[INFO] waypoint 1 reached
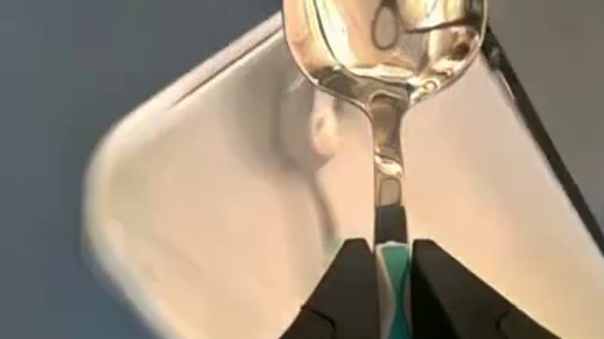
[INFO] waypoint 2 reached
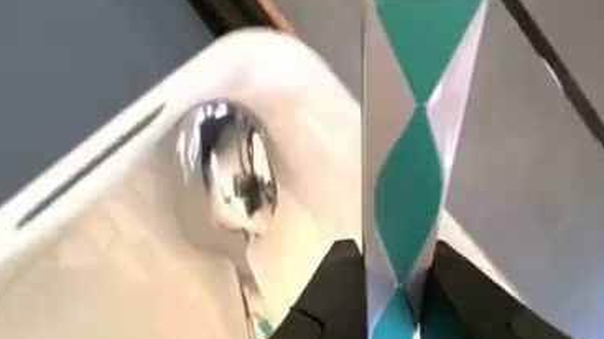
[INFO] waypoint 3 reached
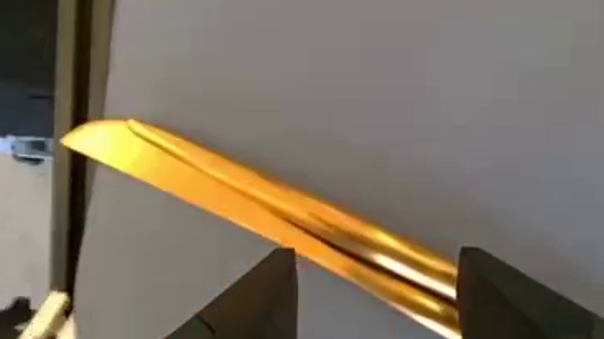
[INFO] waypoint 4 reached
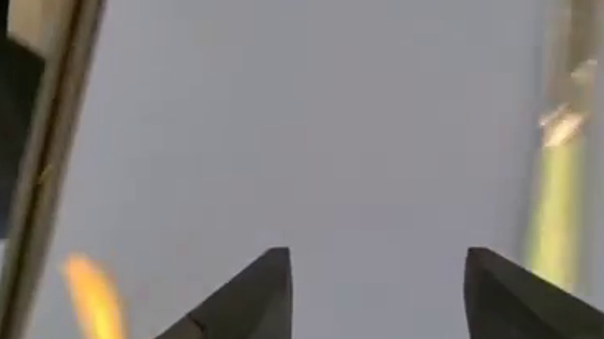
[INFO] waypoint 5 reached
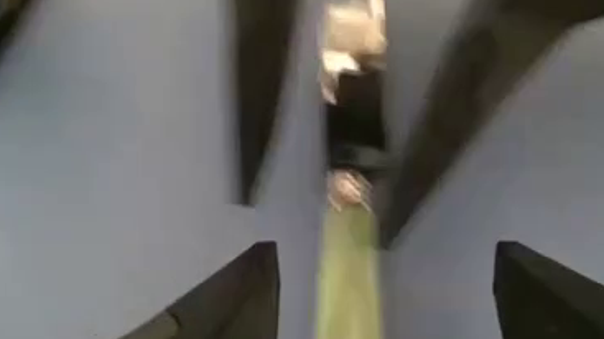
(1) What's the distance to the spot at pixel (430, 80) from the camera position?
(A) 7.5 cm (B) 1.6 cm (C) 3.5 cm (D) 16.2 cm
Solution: (D)
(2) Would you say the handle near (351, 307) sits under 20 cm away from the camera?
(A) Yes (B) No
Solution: (A)
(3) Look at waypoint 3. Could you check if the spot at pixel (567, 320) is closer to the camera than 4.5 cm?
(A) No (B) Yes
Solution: (A)
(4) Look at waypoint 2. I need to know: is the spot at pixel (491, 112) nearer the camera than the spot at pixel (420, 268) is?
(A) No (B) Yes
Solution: (A)
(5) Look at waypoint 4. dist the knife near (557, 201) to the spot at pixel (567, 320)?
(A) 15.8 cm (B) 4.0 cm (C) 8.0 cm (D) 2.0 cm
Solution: (A)
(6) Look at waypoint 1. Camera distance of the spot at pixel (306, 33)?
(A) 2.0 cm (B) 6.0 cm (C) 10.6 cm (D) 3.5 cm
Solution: (C)
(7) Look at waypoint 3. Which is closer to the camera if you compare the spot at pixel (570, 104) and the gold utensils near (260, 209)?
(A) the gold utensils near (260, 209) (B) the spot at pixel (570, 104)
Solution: (B)
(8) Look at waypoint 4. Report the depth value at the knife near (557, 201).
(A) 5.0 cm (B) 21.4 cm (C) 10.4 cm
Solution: (B)
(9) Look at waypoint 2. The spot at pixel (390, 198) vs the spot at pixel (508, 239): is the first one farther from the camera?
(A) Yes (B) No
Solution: (B)
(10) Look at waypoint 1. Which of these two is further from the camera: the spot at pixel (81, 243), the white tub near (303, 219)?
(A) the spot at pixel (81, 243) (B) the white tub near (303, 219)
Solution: (B)
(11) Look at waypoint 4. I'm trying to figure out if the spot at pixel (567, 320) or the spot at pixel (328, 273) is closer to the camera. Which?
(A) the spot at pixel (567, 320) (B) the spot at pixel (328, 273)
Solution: (A)
